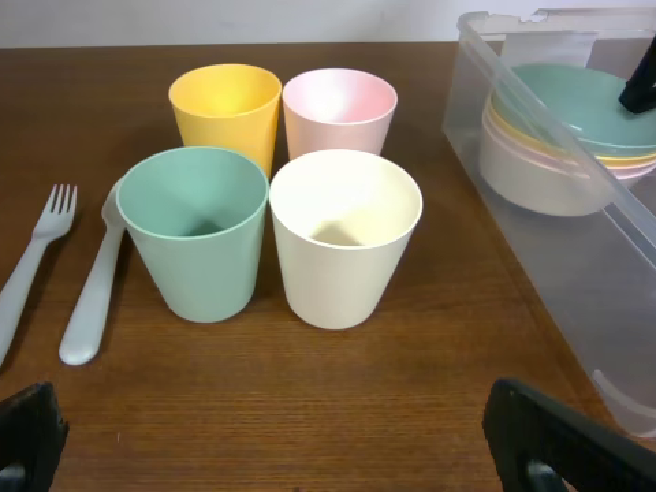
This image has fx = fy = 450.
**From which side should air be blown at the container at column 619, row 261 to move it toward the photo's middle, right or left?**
right

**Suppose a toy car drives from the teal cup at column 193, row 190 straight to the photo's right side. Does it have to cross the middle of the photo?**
yes

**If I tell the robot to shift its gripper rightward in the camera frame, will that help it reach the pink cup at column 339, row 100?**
yes

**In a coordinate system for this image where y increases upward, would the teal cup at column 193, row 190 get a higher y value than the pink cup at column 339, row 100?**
no

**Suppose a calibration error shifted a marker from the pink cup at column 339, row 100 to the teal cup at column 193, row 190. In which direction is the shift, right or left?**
left

